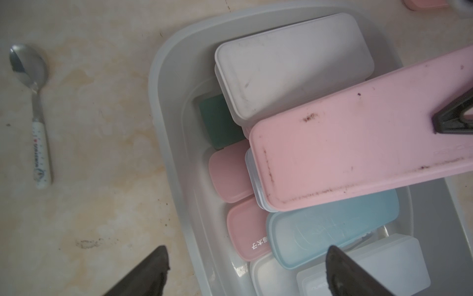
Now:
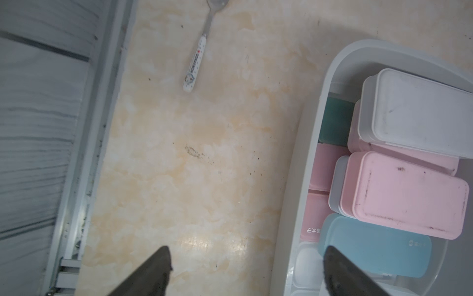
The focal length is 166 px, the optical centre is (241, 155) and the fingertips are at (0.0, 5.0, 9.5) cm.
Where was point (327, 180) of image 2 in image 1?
[246, 182]
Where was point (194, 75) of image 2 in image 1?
[43, 167]
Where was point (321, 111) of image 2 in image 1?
[166, 132]
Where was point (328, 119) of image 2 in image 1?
[218, 121]
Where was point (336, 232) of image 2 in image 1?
[281, 232]
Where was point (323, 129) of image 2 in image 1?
[215, 134]
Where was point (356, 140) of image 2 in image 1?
[244, 127]
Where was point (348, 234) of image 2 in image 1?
[301, 224]
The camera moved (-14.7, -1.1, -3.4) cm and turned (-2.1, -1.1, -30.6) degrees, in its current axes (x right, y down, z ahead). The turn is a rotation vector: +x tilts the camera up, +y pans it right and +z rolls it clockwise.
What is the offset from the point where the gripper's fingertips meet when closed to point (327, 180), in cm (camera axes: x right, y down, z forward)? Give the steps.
Match in image 1: (246, 182)
Lens distortion: small
Without the rotation = (246, 182) rotated by (2.1, 1.1, 30.6) degrees = (236, 176)
Disparity in x = 236 - 327 = -91 px
Pixels from centre = 236 - 241 = -5 px
Depth = (focal length × move right - pixels from centre × move ahead) / disparity = (166 × (-14.7) - (-5) × (-3.4)) / (-91) = (-2440.2 - 17) / (-91) = -2457.2 / (-91) = 27.0 cm
Right of the camera ≈ 14.0 cm
Down from the camera ≈ 3.7 cm
Offset = (right, down, depth) - fingertips = (14.0, 3.7, 27.0) - (0.0, 5.0, 9.5) = (14.0, -1.3, 17.5) cm
Between the fingers? no
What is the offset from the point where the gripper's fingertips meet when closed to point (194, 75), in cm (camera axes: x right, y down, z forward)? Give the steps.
Match in image 1: (43, 167)
Lens distortion: small
Without the rotation = (43, 167) rotated by (2.1, 1.1, 30.6) degrees = (71, 61)
Disparity in x = 71 - 194 = -123 px
Pixels from centre = 71 - 241 = -170 px
Depth = (focal length × move right - pixels from centre × move ahead) / disparity = (166 × (-14.7) - (-170) × (-3.4)) / (-123) = (-2440.2 - 578) / (-123) = -3018.2 / (-123) = 24.5 cm
Right of the camera ≈ -7.1 cm
Down from the camera ≈ -11.2 cm
Offset = (right, down, depth) - fingertips = (-7.1, -11.2, 24.5) - (0.0, 5.0, 9.5) = (-7.1, -16.2, 15.0) cm
Between the fingers? no
